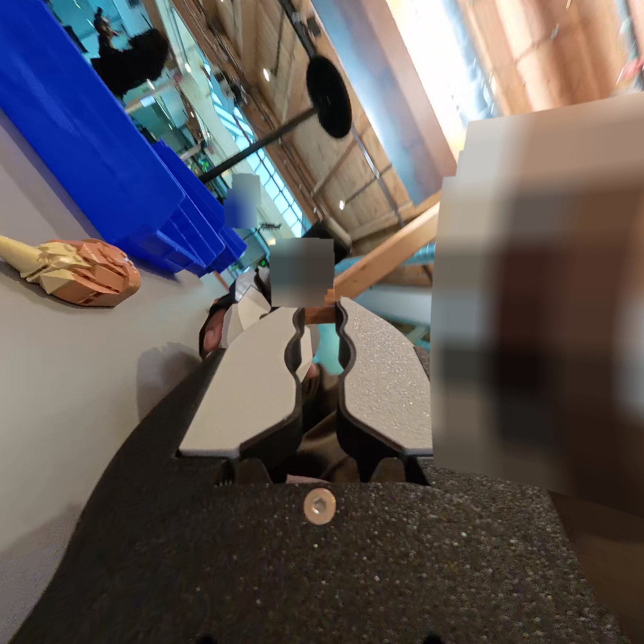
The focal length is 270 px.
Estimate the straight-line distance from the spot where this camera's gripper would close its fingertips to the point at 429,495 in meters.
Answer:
0.104

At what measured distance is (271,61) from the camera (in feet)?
15.116

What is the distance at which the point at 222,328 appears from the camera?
0.203 m

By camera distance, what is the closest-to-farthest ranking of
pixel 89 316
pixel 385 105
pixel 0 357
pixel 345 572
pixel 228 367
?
1. pixel 345 572
2. pixel 228 367
3. pixel 0 357
4. pixel 89 316
5. pixel 385 105

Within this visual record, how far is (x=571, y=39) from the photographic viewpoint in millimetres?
1654

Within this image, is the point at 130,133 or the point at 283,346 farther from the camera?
the point at 130,133

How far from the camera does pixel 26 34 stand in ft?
0.931

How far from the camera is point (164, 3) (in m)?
4.841

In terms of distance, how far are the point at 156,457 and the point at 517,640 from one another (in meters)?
0.070

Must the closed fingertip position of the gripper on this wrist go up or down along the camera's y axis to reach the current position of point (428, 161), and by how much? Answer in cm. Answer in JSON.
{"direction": "up", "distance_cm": 130.5}

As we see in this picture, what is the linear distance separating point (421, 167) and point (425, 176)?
8.0 centimetres

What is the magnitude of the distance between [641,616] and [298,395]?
0.241 metres

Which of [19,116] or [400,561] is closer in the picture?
[400,561]

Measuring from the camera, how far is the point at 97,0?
4.410 m

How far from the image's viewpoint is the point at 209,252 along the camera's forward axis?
1.647 feet

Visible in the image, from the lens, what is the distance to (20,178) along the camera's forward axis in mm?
230

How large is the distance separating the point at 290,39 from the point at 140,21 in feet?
10.884

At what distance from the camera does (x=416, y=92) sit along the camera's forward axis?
2.130 meters

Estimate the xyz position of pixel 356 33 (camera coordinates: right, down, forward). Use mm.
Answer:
(252, -2115, 1977)

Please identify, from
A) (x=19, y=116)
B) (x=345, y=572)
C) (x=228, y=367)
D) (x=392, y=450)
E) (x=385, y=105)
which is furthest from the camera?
(x=385, y=105)

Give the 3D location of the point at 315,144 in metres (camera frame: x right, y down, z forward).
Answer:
(-0.121, -3.286, 4.999)

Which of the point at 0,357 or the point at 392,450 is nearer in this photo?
the point at 392,450

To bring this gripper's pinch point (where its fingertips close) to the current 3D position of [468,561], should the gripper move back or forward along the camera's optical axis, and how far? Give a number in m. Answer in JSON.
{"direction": "back", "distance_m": 0.101}

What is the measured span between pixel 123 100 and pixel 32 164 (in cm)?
688.5

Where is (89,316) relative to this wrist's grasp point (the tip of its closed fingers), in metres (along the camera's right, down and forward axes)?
(-0.163, 0.005, 0.046)

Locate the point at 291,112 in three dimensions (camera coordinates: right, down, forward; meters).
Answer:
(-0.533, -3.721, 4.800)

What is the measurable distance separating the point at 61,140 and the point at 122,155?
66mm
